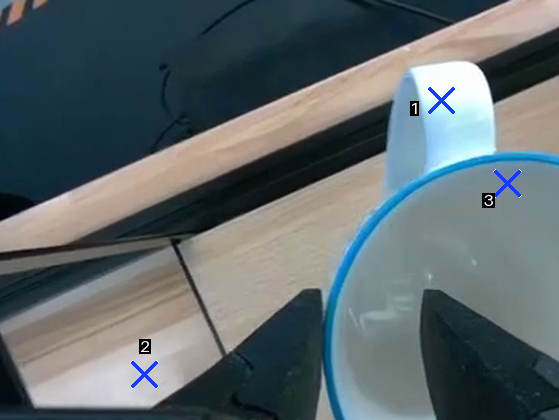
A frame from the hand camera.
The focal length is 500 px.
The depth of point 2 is 26 cm.
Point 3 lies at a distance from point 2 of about 21 cm.
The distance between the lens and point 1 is 12 cm.
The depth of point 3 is 11 cm.
